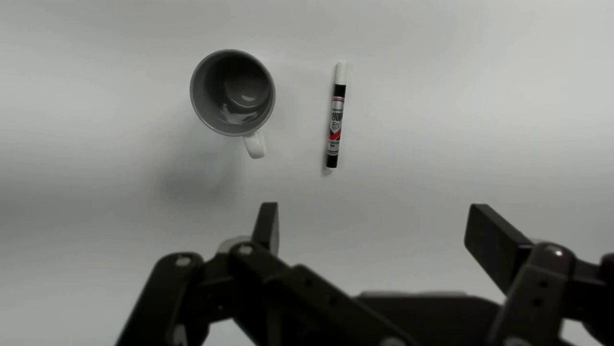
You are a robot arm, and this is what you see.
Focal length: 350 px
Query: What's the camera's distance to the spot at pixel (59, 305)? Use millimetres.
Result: It's roughly 562 mm from the lens.
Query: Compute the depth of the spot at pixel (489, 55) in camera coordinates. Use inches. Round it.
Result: The camera is 19 in from the spot at pixel (489, 55).
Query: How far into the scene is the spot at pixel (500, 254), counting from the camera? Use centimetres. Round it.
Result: The depth is 13 cm.
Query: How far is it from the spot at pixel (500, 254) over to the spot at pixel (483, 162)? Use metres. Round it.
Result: The distance is about 0.43 m.
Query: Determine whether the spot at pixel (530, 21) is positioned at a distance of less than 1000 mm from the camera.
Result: Yes.
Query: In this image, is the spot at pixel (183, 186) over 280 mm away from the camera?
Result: Yes.
